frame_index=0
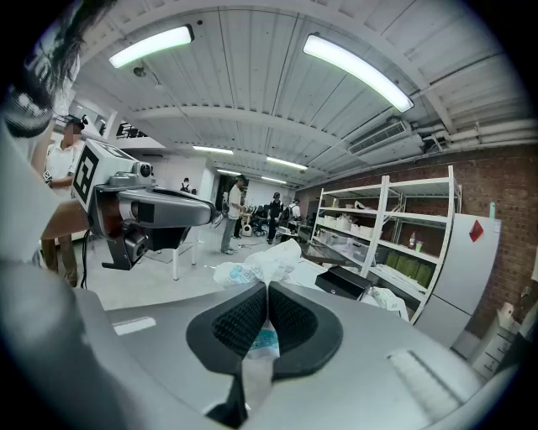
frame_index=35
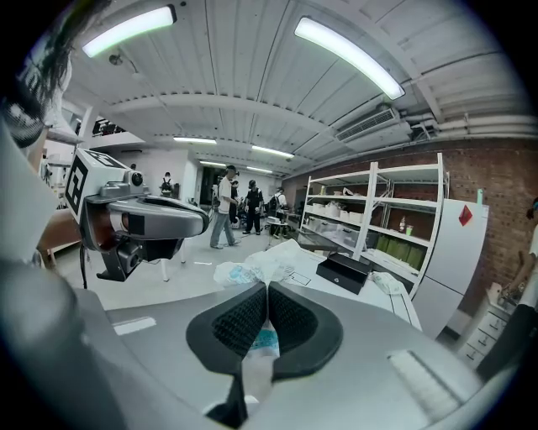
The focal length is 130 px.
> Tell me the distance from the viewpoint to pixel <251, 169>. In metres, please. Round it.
Approximately 5.2 m
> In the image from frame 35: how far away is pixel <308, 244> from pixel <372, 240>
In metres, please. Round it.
Approximately 1.4 m
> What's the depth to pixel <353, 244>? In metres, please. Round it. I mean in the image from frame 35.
Approximately 1.9 m
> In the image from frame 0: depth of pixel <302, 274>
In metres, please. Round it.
Approximately 0.8 m
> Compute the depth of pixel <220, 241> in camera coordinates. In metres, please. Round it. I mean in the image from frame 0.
Approximately 3.3 m
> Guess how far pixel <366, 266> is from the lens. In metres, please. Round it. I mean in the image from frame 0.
Approximately 1.6 m
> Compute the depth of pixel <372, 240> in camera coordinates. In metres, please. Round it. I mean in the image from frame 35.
Approximately 1.9 m
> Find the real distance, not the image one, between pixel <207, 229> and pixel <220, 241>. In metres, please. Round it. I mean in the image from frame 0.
Approximately 1.1 m
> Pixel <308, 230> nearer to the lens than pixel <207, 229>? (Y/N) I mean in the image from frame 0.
N
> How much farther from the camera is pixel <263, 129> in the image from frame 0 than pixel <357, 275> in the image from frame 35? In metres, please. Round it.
2.1 m
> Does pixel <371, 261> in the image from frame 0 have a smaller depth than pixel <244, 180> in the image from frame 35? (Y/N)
Y
